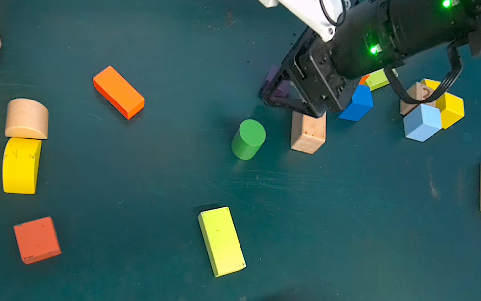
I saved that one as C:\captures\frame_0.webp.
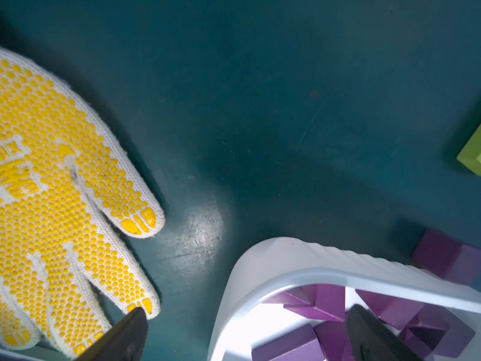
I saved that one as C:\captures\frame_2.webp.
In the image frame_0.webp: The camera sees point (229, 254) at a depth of 12.0 inches.
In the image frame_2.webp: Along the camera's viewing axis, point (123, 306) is 6.0 inches out.
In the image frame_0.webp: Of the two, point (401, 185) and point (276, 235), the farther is point (401, 185).
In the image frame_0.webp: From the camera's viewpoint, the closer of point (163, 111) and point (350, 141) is point (163, 111).
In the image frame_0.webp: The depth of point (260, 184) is 14.5 inches.
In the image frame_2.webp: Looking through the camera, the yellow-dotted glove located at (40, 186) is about 5.1 inches away.
